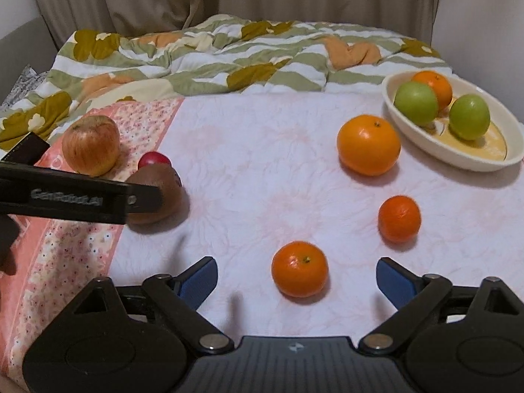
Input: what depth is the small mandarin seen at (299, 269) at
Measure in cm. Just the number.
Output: 16.8
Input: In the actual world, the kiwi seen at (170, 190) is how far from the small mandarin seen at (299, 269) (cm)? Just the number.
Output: 11.8
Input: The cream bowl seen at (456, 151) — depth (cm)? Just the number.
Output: 22.9
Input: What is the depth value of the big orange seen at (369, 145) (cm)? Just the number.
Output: 22.8
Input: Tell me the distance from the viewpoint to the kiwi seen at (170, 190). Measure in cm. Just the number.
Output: 20.5
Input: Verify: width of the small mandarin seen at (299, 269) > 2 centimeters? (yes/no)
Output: Yes.
